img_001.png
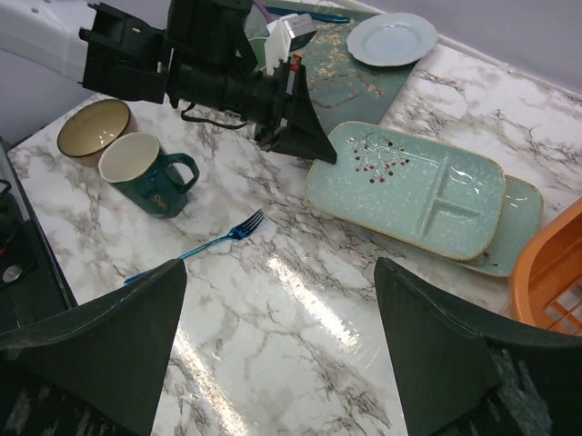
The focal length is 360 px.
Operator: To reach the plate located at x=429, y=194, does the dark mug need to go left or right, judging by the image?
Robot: right
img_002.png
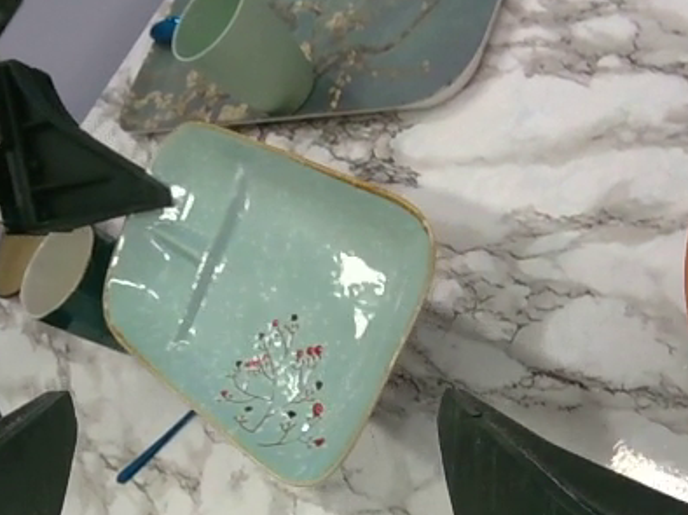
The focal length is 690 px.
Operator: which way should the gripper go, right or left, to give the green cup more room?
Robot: right
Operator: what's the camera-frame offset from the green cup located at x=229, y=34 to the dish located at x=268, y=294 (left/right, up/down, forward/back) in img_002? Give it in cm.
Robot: right: 3.2 centimetres / down: 19.7 centimetres / back: 15.6 centimetres
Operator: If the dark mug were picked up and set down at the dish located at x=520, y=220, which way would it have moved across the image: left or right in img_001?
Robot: right
